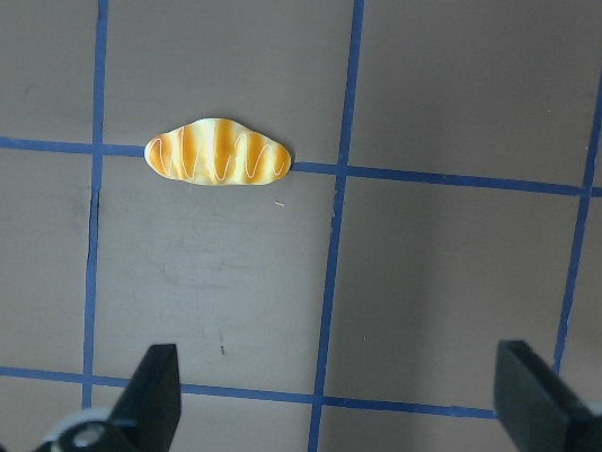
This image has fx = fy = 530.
> What's the depth of the surface at 426,80 in this frame? A rough figure will do.
Somewhere near 20 inches.
> Give me the range from the camera to the surface at 96,147. A rough figure will do.
I'd say 20 inches.
> Please verify whether the lens is less than 50 inches from the surface at 315,237. Yes or no?
yes
> What distance is the surface at 317,259 from the camera at? A rough figure will do.
I'd say 21 inches.
> Find the distance between the surface at 291,30 and the camera. A rough figure will do.
About 20 inches.
> What distance is there between the surface at 426,80 and the surface at 315,237? A rough figure will do.
Straight line: 7 inches.
